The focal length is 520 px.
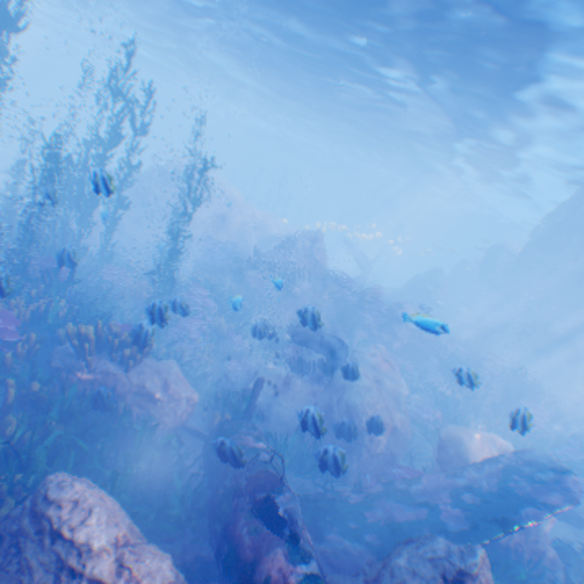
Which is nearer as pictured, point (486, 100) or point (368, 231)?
point (486, 100)

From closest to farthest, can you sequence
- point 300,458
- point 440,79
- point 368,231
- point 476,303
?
point 300,458, point 440,79, point 476,303, point 368,231

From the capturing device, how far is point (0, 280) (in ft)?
29.8

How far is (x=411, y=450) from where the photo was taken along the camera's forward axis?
16835 mm

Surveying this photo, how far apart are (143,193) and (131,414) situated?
2196 cm

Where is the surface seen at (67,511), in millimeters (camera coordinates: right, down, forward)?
(-2645, 2579, 6216)

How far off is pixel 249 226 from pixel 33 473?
24.6 m

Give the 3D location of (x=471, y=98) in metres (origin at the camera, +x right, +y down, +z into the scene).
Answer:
(8.06, -8.68, 23.33)

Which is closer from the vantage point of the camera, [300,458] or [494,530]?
[494,530]

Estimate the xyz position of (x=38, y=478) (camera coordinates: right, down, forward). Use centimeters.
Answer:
(-384, 281, 796)

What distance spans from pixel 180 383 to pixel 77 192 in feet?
31.1

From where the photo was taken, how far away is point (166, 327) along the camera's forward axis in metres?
16.1

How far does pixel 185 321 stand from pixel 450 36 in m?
13.2

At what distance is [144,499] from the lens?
8.71m

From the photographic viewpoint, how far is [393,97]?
2807 cm

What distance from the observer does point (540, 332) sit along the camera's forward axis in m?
30.4

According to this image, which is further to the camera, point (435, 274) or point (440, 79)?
point (435, 274)

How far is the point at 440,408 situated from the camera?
2011cm

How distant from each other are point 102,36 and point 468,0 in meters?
39.0

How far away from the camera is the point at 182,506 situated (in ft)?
29.7

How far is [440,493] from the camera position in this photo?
10.3 m

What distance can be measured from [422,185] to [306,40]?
131 ft

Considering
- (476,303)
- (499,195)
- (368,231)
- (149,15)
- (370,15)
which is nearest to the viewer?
(370,15)
